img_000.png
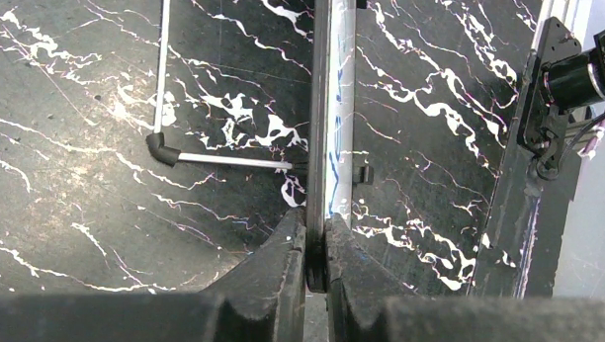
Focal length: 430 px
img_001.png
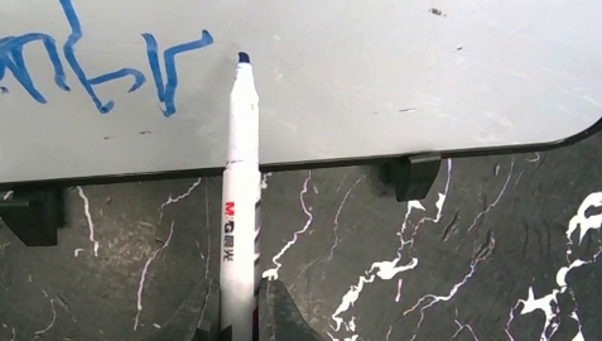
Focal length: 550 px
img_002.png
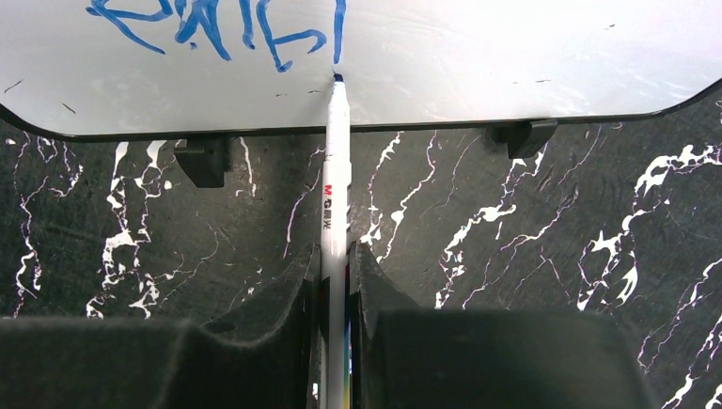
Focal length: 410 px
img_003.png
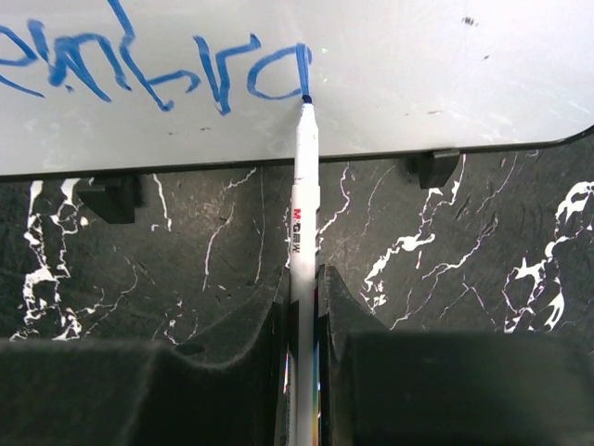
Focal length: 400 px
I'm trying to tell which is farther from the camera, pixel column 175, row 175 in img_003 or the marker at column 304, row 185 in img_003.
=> pixel column 175, row 175 in img_003
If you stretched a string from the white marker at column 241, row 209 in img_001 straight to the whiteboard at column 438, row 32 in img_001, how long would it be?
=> 7.8 centimeters
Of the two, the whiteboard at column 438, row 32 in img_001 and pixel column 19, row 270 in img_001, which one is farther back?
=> pixel column 19, row 270 in img_001
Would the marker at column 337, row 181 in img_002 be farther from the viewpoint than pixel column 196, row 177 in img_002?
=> no
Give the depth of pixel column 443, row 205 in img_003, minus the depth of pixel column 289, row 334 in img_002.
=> 15.6 centimeters
